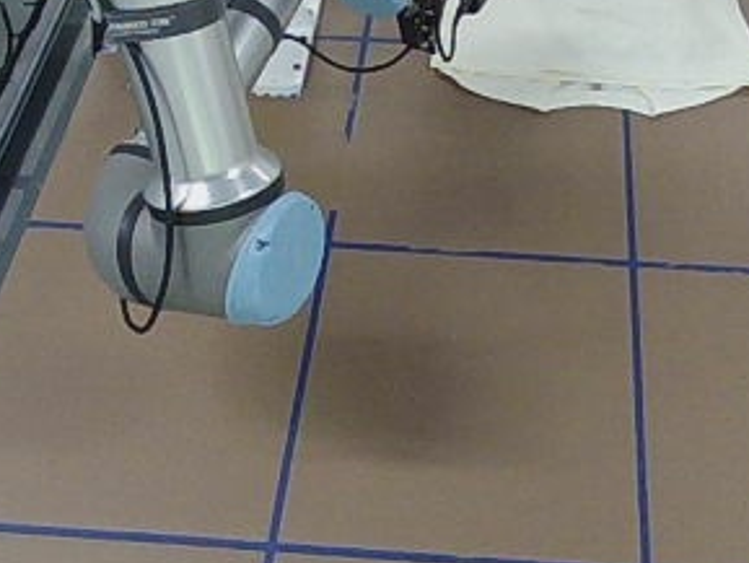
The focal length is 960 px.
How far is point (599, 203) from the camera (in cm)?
129.9
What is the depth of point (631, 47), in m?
1.460
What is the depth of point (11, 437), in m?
1.094
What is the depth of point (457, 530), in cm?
103.3
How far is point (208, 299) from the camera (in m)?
0.800
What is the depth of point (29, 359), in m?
1.153
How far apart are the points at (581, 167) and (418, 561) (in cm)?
59.8
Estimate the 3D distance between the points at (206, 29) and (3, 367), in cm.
63.2
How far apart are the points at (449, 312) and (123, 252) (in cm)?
46.8
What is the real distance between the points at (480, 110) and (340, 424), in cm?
53.2
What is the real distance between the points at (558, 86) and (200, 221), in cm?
78.0
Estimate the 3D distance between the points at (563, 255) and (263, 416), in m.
0.432
